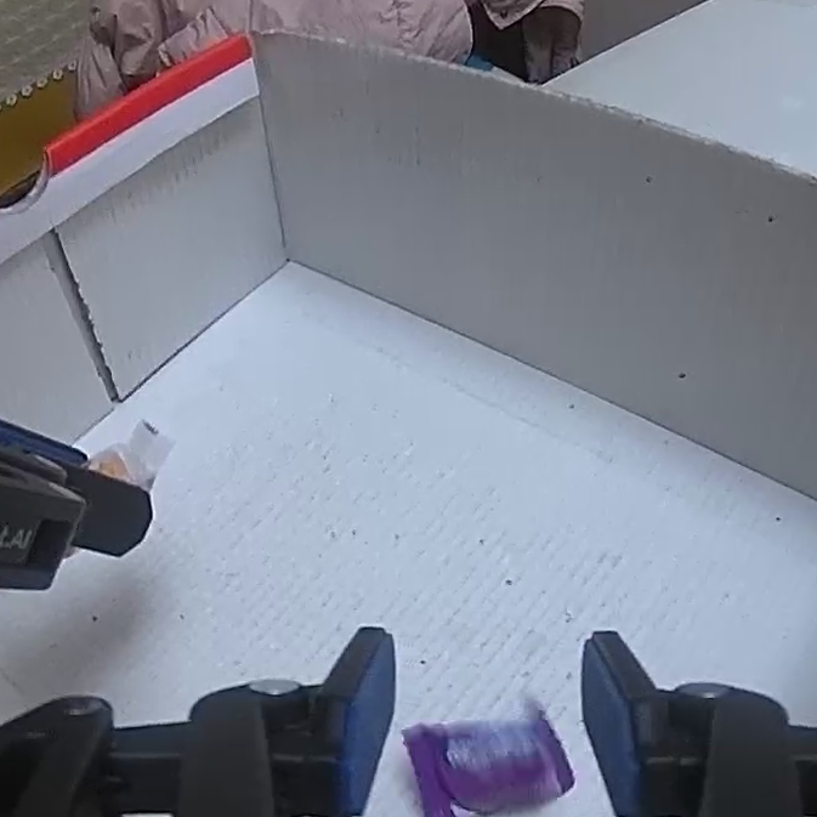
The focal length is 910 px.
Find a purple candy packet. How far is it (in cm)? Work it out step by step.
Location: (492, 766)
Opposite edges: (416, 781), (560, 744)
Apparent span = sqrt((560 - 416)**2 + (781 - 744)**2) = 149 px
True span ~ 3.8 cm
Distance = focal length * true span / apparent span = 910 * 3.8 / 149 = 23.2 cm
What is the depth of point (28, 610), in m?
0.262
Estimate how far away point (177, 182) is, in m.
0.298
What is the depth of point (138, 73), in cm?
88.0
